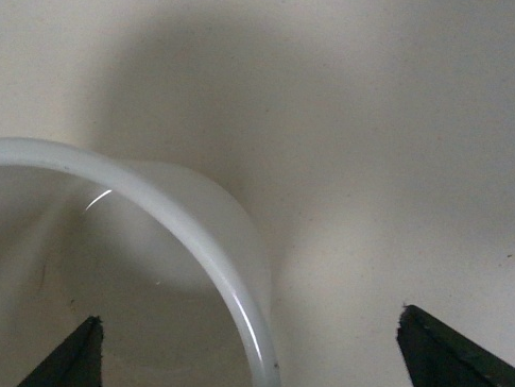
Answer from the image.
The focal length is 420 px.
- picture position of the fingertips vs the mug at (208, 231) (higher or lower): lower
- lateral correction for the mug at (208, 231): left: 6 mm
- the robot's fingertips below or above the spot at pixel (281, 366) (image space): above
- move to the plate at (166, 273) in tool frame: left: 20 mm, down: 26 mm, forward: 53 mm
